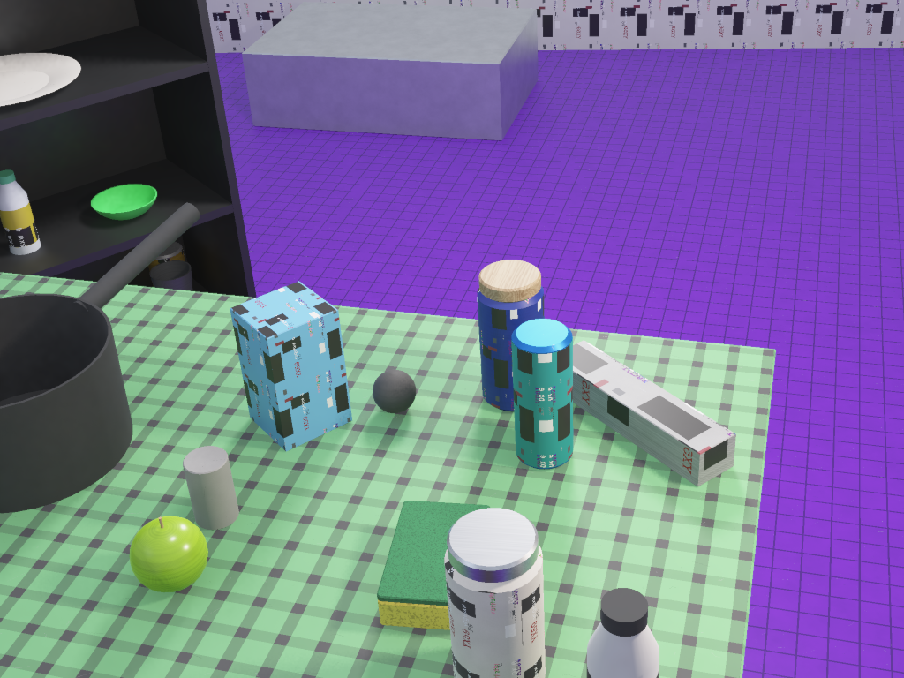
the ball at (394,391) camera range ... 115.5 centimeters
point (431,568) camera range ... 94.9 centimeters
the sponge at (419,566) camera range ... 95.2 centimeters
